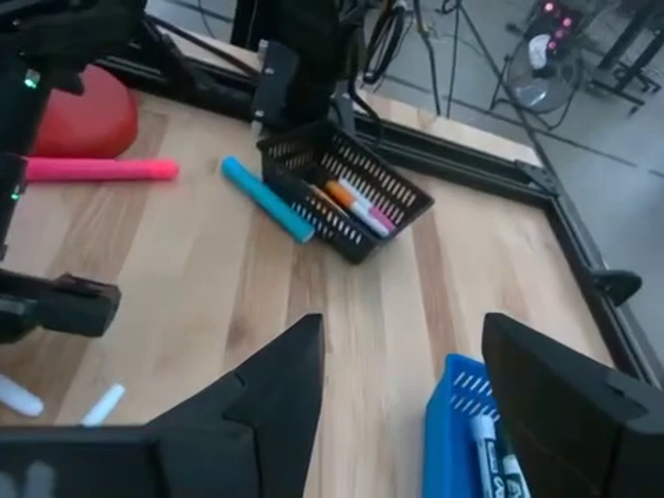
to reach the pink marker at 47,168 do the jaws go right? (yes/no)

no

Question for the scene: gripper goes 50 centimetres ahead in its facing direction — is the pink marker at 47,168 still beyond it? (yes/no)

no

